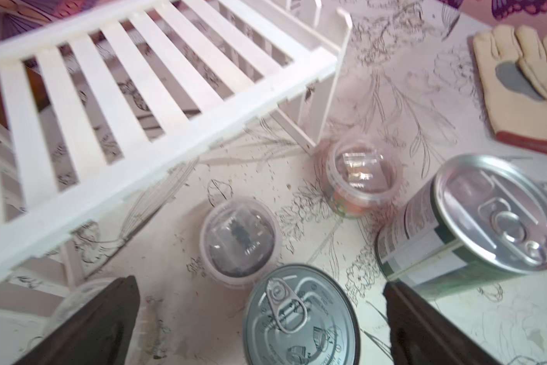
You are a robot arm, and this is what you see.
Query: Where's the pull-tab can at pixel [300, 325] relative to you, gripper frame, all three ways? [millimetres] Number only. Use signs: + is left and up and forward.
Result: (-25, -82, 37)
